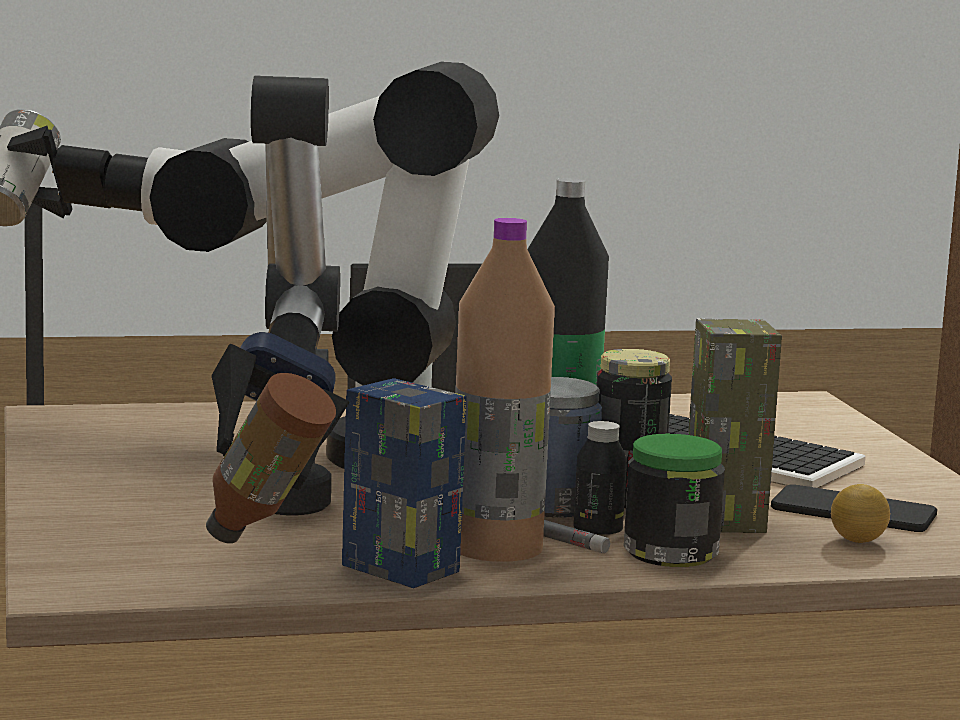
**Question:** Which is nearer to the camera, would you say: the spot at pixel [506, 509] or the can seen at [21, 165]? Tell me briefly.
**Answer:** The spot at pixel [506, 509] is in front.

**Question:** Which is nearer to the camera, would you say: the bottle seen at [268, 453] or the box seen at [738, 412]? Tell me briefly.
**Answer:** The bottle is closer.

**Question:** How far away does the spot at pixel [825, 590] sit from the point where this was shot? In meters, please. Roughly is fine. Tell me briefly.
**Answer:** It's roughly 1.8 m from the lens.

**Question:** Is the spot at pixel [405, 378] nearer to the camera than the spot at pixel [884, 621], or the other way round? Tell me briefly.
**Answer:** The spot at pixel [405, 378], by the look of it.

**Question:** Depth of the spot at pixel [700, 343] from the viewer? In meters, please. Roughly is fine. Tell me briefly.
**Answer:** 2.0 m from the camera.

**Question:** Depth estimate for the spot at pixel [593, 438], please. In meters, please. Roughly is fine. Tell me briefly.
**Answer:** Approximately 1.9 m.

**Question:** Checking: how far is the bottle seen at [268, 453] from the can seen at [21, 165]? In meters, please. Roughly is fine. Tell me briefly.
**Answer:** roughly 0.7 m

